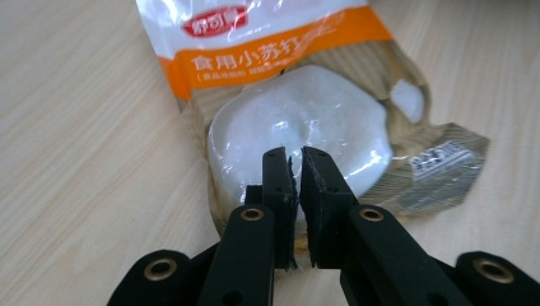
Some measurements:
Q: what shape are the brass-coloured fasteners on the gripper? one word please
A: round
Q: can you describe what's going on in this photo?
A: a black two-fingered gripper is reaching over a plastic packet lying on a pale wood-grain surface. the packet has a white and orange top with chinese writing and a clear section showing something white inside.
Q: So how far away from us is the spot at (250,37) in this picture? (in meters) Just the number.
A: 0.185
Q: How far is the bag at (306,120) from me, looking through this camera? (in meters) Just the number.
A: 0.136
